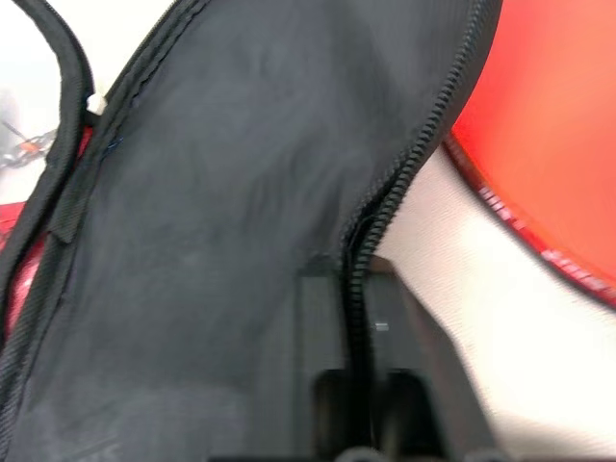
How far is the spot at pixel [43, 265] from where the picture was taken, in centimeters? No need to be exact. 13 cm
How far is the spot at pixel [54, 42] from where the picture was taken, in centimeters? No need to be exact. 17 cm
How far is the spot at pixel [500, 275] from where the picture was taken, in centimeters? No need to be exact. 12 cm
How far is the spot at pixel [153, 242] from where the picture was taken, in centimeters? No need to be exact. 13 cm
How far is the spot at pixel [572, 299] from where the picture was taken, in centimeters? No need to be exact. 11 cm
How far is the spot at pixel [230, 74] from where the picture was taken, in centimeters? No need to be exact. 15 cm
